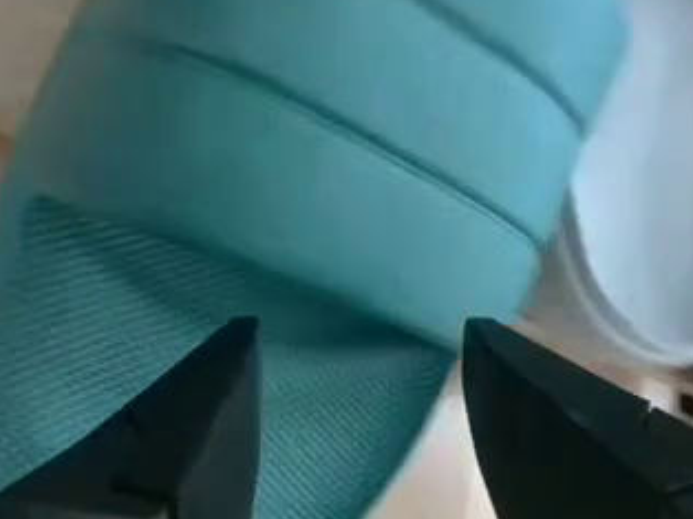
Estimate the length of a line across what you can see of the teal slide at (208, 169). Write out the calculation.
Real span ≈ 9.0 cm
Edges: (41, 95), (517, 306)
Apparent span = √((517 − 41)² + (306 − 95)²) = 521 px
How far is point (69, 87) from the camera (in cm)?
10.8
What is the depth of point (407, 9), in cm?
11.6
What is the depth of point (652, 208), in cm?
19.7
